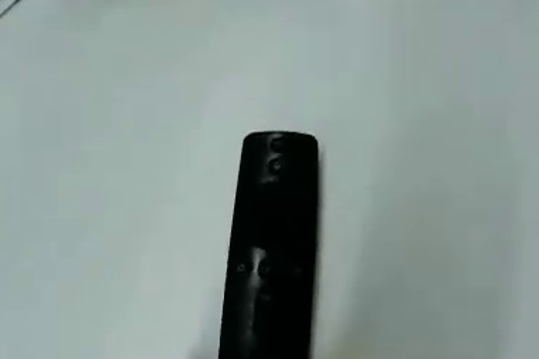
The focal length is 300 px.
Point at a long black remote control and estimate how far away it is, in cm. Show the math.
Position in the image: (267, 312)
Edges: (226, 290), (312, 298)
Apparent size = sqrt((312 - 226)**2 + (298 - 290)**2) = 86 px
Actual size ~ 3.4 cm
Depth = focal length * actual size / apparent size = 300 * 3.4 / 86 = 11.9 cm
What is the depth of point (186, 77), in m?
0.17
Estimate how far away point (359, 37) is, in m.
0.17
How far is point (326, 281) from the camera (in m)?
0.13
